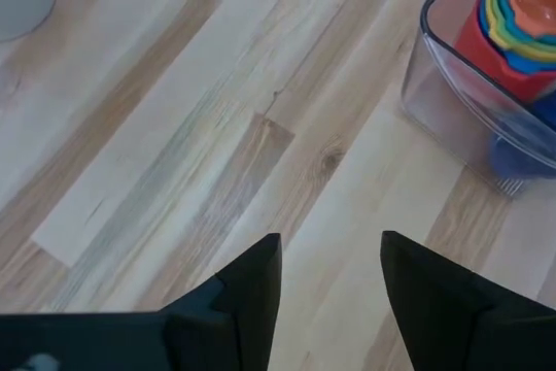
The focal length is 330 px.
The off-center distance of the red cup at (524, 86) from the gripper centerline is 147 mm to the right.
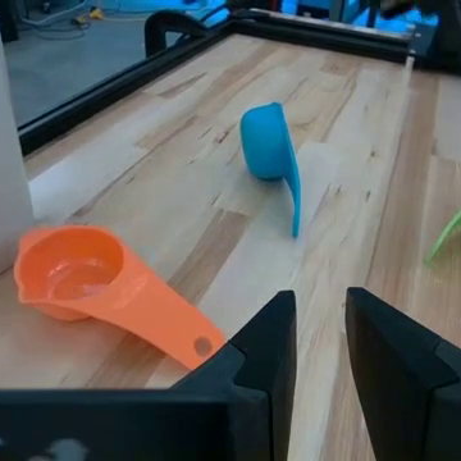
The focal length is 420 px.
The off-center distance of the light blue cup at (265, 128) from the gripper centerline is 25 mm to the left.
